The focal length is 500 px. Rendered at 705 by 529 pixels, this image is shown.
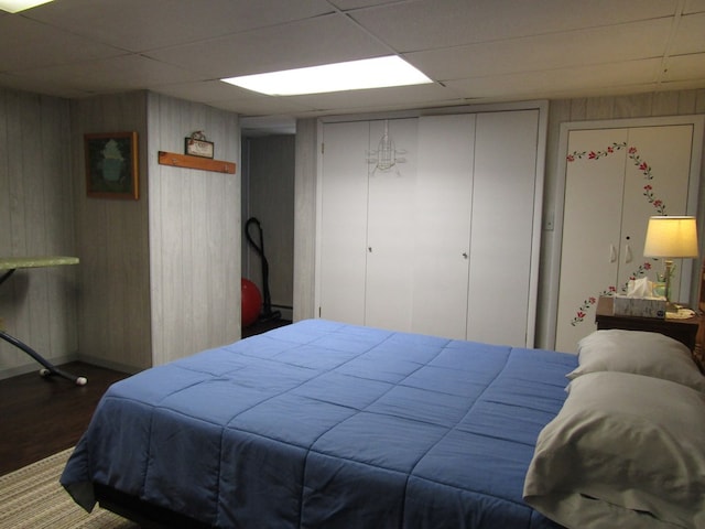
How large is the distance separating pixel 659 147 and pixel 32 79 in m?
4.69

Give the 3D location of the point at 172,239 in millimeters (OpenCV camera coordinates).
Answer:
(-1529, -210, 4266)

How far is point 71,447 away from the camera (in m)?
3.00

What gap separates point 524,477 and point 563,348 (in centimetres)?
299

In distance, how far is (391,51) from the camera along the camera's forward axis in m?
2.85

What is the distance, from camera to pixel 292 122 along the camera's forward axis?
5.33 metres

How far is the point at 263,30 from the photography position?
2553 millimetres

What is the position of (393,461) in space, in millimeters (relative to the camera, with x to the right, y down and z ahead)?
(130, 617, 1575)

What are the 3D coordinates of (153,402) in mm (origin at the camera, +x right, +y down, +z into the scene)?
(-803, 558, 2029)

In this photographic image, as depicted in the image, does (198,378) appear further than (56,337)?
No

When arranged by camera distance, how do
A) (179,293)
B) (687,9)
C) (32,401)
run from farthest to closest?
(179,293) > (32,401) > (687,9)

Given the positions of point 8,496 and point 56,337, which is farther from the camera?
point 56,337

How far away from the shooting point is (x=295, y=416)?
1875 mm

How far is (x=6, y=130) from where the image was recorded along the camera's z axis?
400 centimetres

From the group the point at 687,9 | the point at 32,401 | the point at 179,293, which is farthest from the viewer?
the point at 179,293

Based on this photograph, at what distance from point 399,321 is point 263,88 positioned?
7.90 feet

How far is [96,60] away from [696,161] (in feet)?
13.8

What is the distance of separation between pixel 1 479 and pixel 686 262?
4.62 metres

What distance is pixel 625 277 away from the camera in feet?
12.9

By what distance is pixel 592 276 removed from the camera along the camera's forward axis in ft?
13.3

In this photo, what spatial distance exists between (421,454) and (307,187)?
3876 mm

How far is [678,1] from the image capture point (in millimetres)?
2102

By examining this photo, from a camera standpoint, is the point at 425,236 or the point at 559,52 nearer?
the point at 559,52
